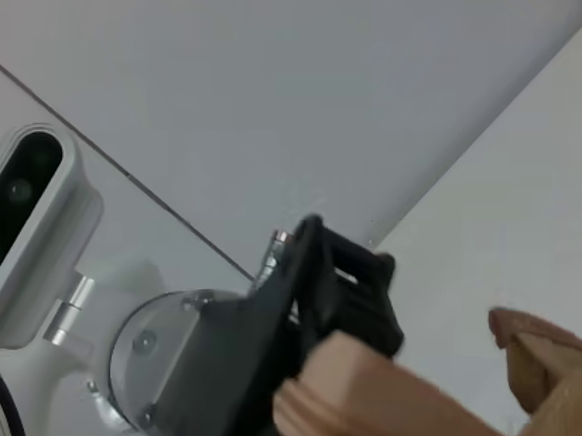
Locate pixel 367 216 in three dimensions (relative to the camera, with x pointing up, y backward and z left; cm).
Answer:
(0.1, -81.3, -7.3)

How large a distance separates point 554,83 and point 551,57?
2.69 inches

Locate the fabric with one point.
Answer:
(394, 425)

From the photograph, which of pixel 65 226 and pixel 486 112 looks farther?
pixel 486 112

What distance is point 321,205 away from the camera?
2.623ft

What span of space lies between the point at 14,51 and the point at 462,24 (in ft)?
1.297

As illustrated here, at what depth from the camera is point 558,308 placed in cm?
56.5

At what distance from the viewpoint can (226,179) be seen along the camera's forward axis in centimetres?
77.1

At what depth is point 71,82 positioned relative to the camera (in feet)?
2.335

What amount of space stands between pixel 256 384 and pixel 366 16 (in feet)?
1.857

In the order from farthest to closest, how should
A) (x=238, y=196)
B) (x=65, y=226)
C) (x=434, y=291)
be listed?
(x=238, y=196) → (x=434, y=291) → (x=65, y=226)

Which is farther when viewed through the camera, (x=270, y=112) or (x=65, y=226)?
(x=270, y=112)

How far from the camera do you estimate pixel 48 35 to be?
0.696m

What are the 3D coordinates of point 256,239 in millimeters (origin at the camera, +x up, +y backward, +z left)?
(-20, -793, 32)

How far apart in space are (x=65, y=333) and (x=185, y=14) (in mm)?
435

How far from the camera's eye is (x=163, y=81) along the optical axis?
732 mm

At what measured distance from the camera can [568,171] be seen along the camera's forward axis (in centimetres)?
65.5

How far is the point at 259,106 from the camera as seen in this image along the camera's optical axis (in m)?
0.760
